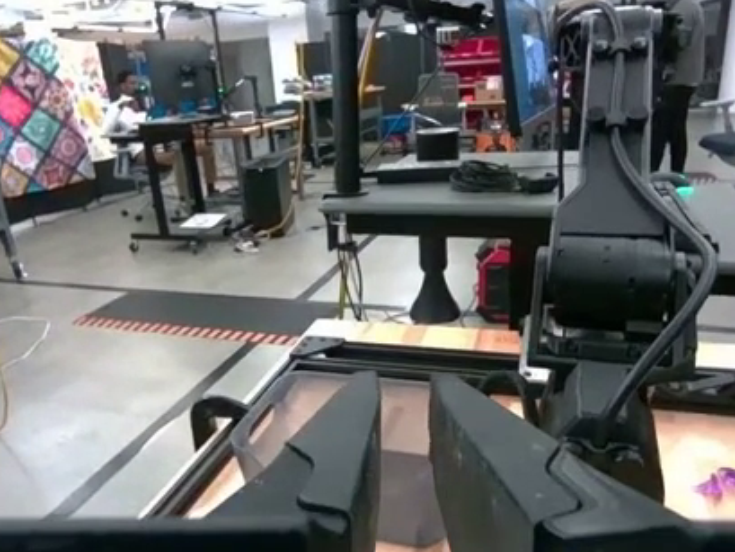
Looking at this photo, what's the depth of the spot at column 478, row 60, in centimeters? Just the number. 559.3
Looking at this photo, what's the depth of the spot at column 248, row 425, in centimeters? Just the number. 53.6
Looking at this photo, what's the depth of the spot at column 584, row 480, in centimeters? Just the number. 6.6
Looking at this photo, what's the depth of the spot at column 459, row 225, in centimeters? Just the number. 101.5
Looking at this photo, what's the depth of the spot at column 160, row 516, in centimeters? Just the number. 50.2
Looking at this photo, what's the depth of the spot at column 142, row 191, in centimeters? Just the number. 604.0
